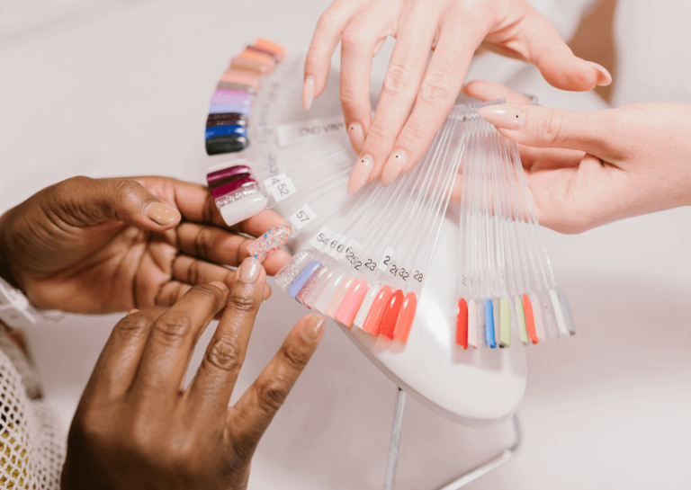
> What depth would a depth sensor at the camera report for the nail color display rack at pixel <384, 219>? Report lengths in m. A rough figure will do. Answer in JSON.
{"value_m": 0.25}
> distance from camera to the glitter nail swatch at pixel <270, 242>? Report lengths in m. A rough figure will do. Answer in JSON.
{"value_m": 0.23}
